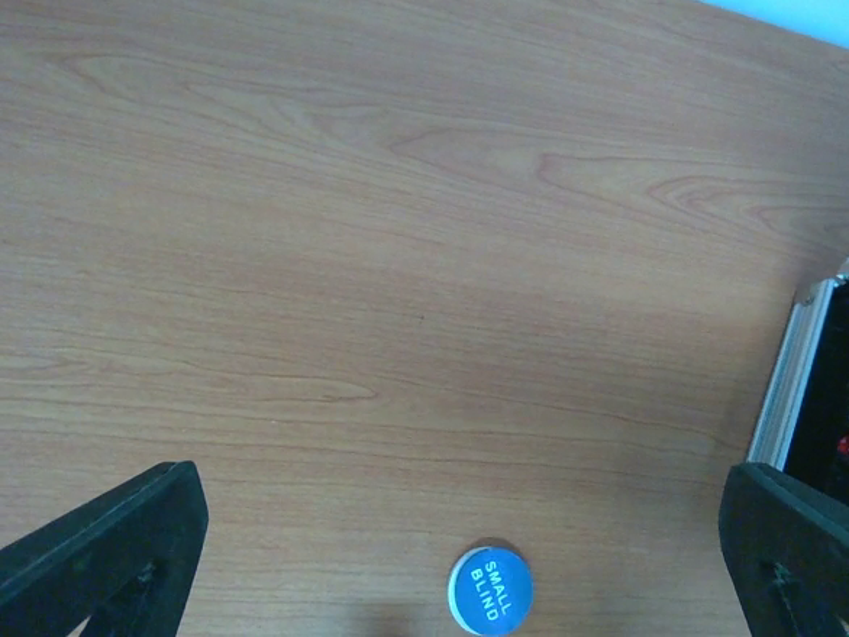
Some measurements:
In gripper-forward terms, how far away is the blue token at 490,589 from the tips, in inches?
5.9
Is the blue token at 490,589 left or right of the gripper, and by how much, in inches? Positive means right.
+0.7
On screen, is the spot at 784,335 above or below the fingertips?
above
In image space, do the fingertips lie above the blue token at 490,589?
yes
